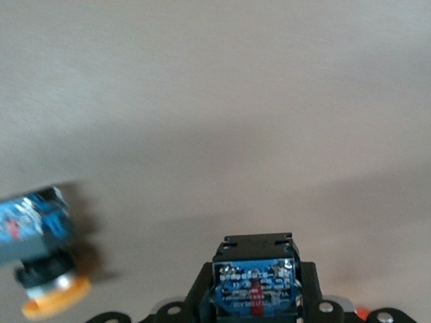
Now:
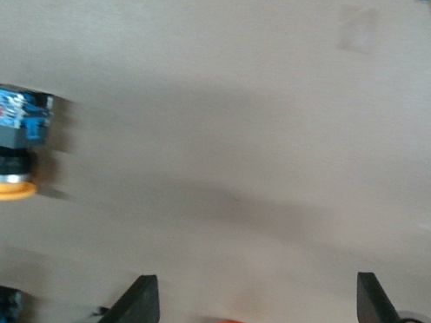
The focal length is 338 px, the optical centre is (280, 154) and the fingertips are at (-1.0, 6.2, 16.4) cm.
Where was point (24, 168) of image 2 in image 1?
[67, 265]
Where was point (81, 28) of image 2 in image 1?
[49, 105]
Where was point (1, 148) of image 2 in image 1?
[36, 257]
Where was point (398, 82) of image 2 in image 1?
out of view
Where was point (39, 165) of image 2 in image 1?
[79, 256]
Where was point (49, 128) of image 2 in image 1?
[70, 217]
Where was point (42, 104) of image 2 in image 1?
[51, 197]
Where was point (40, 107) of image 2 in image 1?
[51, 201]
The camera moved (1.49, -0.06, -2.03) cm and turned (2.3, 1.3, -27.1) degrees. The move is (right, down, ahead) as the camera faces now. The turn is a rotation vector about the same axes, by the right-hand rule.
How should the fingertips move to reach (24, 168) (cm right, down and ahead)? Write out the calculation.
Match in image 1: (67, 265)
Lens distortion: small
Corrected for the turn = (67, 265) rotated by (-2.3, -1.3, 27.1) degrees = (23, 167)
Disparity in x = 23 - 24 = -1 px, too small to triangulate
Depth ≈ 24.0 cm
Right of the camera ≈ -18.4 cm
Down from the camera ≈ 1.1 cm
Offset = (right, down, depth) - fingertips = (-18.4, 1.1, 24.0) - (-1.0, 6.2, 16.4) = (-17.4, -5.1, 7.6) cm
Between the fingers? no
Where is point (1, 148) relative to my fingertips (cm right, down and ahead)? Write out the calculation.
Match in image 1: (36, 257)
Lens distortion: small
Corrected for the turn = (36, 257) rotated by (-2.3, -1.3, 27.1) degrees = (-1, 145)
Disparity in y = 145 - 148 = -3 px, too small to triangulate
Depth ≈ 23.0 cm
Right of the camera ≈ -19.3 cm
Down from the camera ≈ -0.4 cm
Offset = (right, down, depth) - fingertips = (-19.3, -0.4, 23.0) - (-1.0, 6.2, 16.4) = (-18.3, -6.6, 6.6) cm
Between the fingers? no
